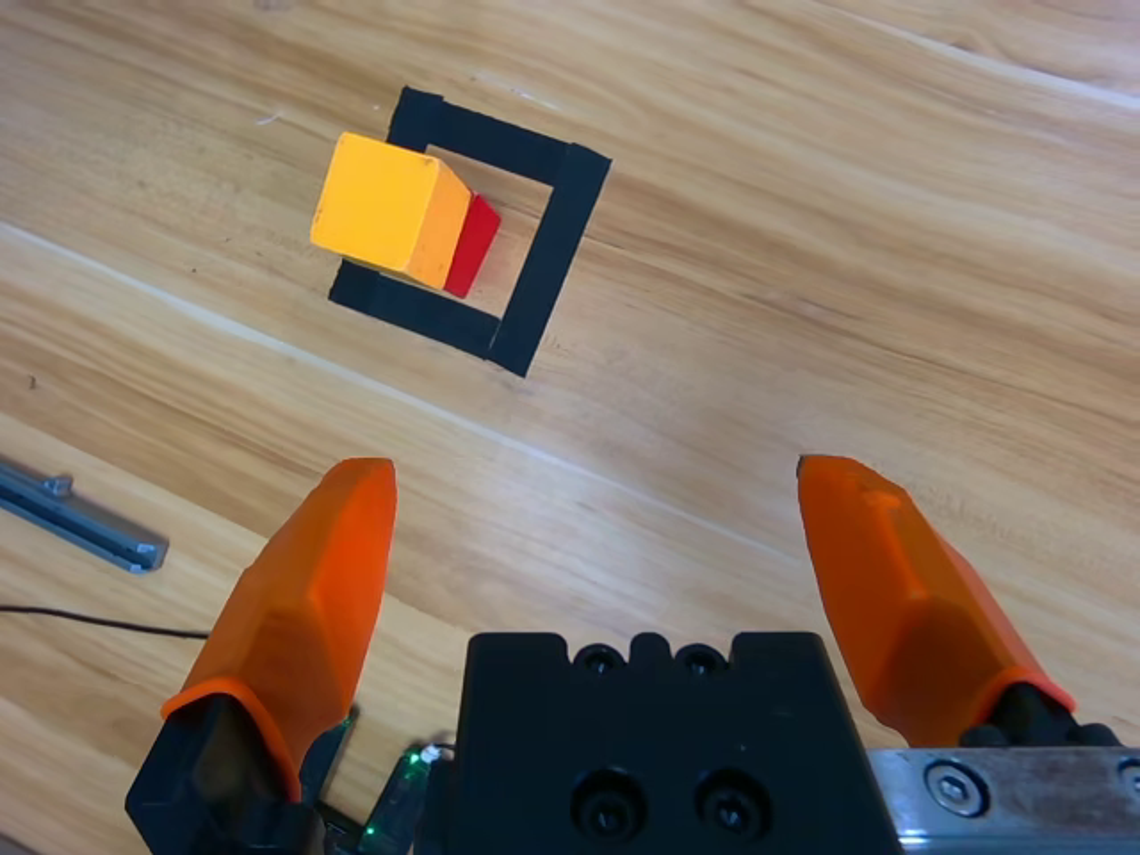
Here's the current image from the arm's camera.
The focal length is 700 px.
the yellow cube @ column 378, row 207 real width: 5.0 centimeters
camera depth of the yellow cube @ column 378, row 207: 23.8 centimeters
